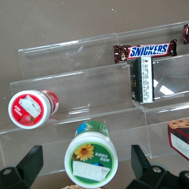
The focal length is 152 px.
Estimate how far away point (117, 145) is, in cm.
24.3
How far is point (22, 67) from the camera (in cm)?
37.6
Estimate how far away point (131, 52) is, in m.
0.333
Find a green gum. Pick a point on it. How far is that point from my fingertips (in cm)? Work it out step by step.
Where the fingertips would meet: pixel (87, 146), depth ≈ 15.5 cm
Green gum: pixel (91, 159), depth ≈ 14.9 cm
Ahead = object depth − fingertip depth = 14.9 − 15.5 = -0.6 cm
Right of the fingertips ≈ 0.4 cm
Down from the fingertips ≈ 1.1 cm
Distance = √(ahead² + right² + down²) = √((-0.6)² + 0.4² + 1.1²) = 1.3 cm
